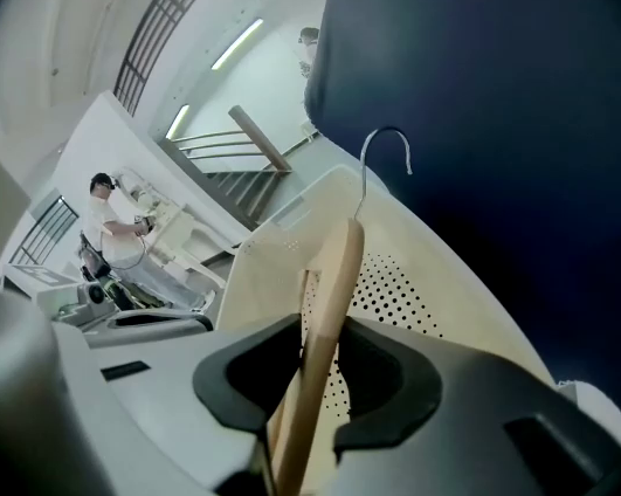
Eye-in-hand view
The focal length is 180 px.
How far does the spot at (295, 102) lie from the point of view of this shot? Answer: Around 2.74 m.
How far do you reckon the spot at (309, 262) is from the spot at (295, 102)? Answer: Straight line: 3.69 m.
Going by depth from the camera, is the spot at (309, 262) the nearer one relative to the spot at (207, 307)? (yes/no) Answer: Yes
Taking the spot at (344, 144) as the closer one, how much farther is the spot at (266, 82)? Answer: Around 2.24 m deeper.
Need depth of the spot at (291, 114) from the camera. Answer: The camera is 2.93 m from the spot at (291, 114).
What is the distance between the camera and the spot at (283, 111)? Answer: Roughly 2.91 m from the viewpoint.
